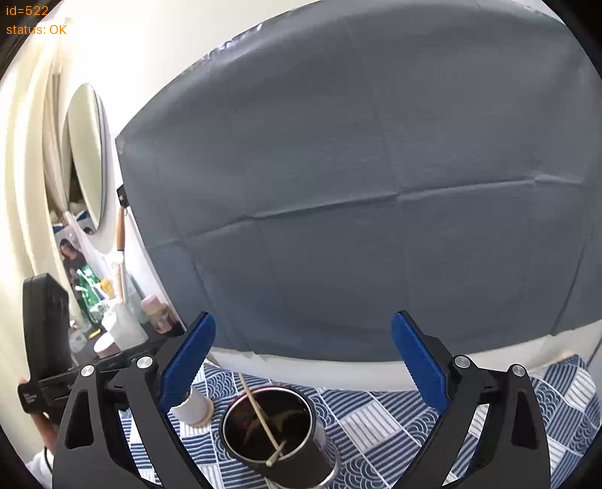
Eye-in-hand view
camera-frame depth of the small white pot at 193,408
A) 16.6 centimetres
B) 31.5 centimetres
B
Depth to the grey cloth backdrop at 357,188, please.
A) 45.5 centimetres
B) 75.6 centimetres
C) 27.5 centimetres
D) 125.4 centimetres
C
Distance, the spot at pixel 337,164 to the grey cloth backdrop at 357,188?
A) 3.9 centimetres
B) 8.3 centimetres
A
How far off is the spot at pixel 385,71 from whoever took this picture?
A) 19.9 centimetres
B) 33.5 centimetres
A
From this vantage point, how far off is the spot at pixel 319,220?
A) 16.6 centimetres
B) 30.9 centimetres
B
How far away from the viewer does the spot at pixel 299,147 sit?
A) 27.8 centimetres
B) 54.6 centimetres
A
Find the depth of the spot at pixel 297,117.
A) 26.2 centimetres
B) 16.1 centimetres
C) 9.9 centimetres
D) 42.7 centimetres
A
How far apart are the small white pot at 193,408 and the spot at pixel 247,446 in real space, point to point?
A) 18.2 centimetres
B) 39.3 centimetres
A
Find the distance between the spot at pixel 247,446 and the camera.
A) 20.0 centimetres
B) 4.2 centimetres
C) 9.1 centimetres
A
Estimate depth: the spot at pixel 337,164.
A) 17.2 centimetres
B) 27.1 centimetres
B
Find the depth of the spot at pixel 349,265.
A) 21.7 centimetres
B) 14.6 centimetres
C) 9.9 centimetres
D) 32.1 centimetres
D
